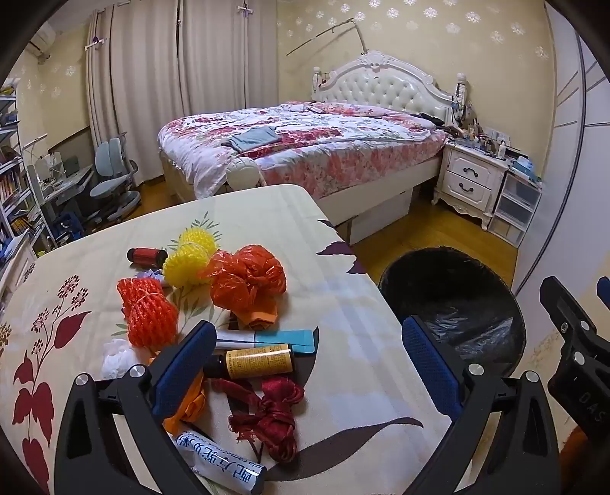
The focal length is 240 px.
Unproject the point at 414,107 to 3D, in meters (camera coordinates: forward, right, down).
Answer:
(1.689, 1.014, -1.390)

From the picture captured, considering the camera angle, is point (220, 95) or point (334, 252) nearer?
point (334, 252)

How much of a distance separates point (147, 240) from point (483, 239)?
1.880m

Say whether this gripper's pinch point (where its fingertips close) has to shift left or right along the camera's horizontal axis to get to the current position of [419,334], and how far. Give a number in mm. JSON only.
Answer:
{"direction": "right", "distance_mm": 49}

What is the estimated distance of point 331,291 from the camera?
0.778ft

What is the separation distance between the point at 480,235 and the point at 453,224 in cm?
24.8

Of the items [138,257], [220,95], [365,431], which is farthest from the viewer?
[220,95]

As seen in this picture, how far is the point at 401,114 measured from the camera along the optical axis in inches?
57.06

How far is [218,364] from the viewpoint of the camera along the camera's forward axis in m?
0.151

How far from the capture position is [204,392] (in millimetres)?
149

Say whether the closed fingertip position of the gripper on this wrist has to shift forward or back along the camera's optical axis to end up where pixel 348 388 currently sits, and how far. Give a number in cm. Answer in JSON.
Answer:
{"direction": "forward", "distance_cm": 2.8}

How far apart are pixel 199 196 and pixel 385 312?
2.108ft

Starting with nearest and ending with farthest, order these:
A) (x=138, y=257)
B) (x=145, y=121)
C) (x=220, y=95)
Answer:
(x=138, y=257), (x=145, y=121), (x=220, y=95)

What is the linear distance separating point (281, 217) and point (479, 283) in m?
0.385

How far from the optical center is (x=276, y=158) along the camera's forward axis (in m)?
0.681

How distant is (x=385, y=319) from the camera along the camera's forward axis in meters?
0.212

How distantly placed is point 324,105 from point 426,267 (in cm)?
193.8

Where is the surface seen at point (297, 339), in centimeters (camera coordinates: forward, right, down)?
(18.8, -0.7, 7.0)

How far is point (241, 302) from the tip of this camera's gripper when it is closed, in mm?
72

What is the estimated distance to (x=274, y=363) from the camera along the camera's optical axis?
0.154 meters

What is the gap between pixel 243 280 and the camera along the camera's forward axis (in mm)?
191

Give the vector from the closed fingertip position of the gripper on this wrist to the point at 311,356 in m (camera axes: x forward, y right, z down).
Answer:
(0.050, 0.005, 0.048)

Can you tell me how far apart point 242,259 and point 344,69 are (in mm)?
2844

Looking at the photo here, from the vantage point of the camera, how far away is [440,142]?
4.434ft

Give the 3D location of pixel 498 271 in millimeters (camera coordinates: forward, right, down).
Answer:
(1103, 1211, 95)

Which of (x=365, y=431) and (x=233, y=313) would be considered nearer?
(x=365, y=431)

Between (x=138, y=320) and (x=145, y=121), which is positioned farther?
(x=145, y=121)
